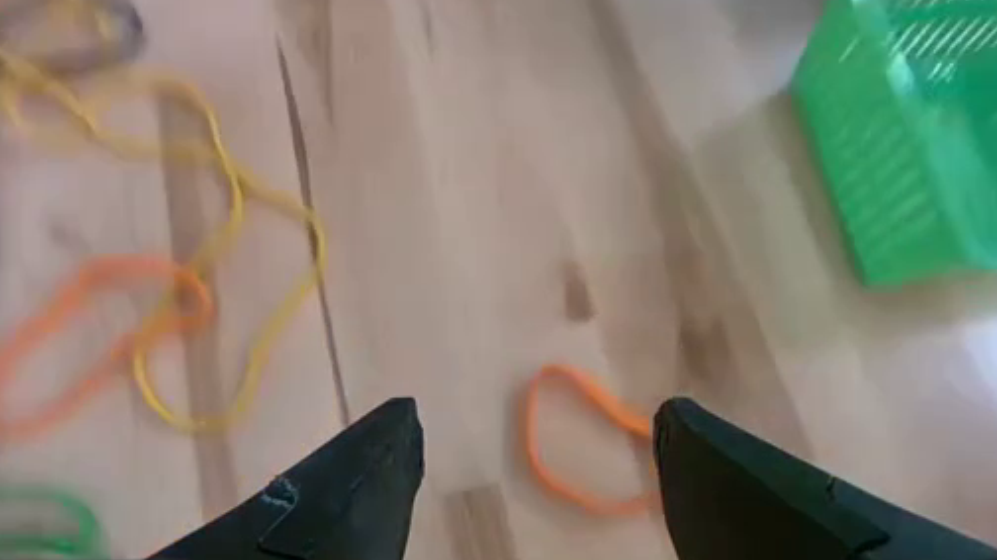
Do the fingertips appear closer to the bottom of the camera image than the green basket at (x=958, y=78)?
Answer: yes
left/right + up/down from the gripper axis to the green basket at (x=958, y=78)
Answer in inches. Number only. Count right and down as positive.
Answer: [+7.1, -2.2]
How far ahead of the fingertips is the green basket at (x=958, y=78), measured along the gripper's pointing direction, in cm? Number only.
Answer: 18.0
